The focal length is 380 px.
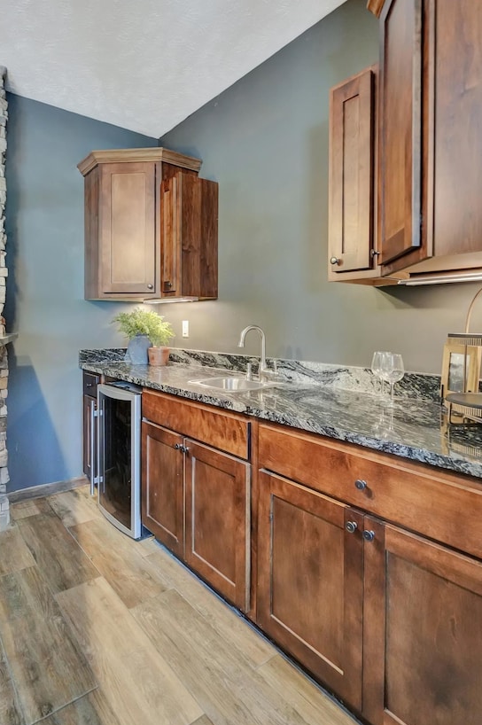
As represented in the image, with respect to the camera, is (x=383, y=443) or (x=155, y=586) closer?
(x=383, y=443)

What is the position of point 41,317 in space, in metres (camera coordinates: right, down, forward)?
(-1.46, -0.33, 2.74)

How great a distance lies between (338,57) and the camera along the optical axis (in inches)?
72.2

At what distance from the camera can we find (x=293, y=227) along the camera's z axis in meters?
2.11

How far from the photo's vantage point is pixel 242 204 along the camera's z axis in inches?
95.4

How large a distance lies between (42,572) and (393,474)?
182cm

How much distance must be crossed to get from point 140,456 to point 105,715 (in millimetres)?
1062

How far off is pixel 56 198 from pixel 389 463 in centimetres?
285

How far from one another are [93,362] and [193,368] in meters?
0.85

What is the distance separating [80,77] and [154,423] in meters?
2.24

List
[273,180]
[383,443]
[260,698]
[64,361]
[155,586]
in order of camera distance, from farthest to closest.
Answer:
1. [64,361]
2. [273,180]
3. [155,586]
4. [260,698]
5. [383,443]

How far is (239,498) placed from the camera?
153 centimetres

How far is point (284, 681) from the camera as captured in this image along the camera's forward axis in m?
1.38

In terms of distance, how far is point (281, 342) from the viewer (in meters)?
2.21

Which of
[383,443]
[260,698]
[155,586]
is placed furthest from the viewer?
[155,586]

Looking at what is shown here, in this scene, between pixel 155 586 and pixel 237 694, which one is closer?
pixel 237 694

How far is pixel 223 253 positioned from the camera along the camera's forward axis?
2595 mm

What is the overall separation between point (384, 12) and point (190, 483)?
78.5 inches

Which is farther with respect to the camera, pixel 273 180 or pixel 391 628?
pixel 273 180

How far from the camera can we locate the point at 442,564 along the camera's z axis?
0.95m

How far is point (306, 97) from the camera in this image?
2004 mm

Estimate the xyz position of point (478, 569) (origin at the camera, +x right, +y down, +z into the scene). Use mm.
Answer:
(531, 459, 893)

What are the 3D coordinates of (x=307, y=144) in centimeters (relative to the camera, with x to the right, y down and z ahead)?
(36, -118, 200)
